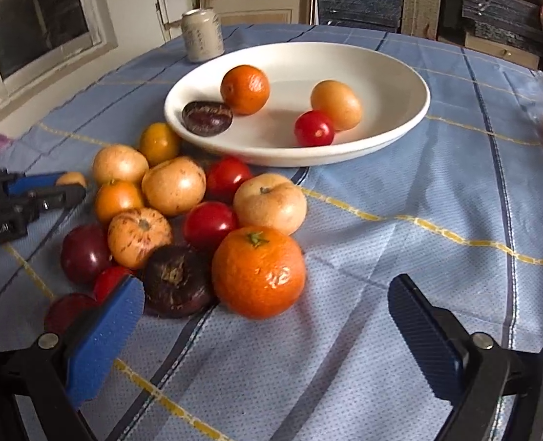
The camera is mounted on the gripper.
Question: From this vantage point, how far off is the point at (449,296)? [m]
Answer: 0.144

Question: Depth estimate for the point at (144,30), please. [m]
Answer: 1.175

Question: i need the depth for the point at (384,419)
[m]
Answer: 0.109

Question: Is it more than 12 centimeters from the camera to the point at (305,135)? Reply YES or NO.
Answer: YES.

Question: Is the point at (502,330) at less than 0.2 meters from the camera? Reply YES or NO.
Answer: YES.

